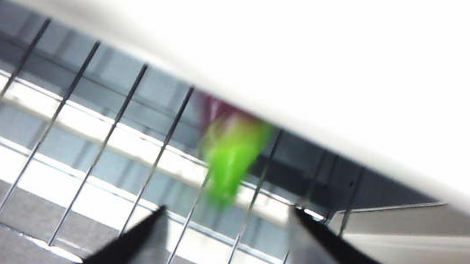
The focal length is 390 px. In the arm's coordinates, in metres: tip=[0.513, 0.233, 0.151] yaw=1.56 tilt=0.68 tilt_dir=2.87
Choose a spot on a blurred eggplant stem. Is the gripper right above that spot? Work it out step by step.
Blurred eggplant stem: at (229, 154)
Spot straight below the gripper: (191, 242)
Error right in the picture ≈ 0.004 m
Error up in the picture ≈ 0.033 m
Picture right, in the arm's axes = (cos(yaw), sin(yaw)) = (cos(1.56), sin(1.56)) = (0.011, 1.000)
Picture up, in the arm's axes = (-sin(yaw), cos(yaw)) = (-1.000, 0.011)
Move = error right × picture right + error up × picture up = 0.004 × (0.011, 1.000) + 0.033 × (-1.000, 0.011) = (-0.033, 0.004) m
Goal = tip + move = (0.513, 0.233) + (-0.033, 0.004) = (0.480, 0.237) m
Distance to move = √((-0.033)² + 0.004²) = 0.033 m
Lined up (within 0.02 m)? 0.033 ≥ 0.02, so no
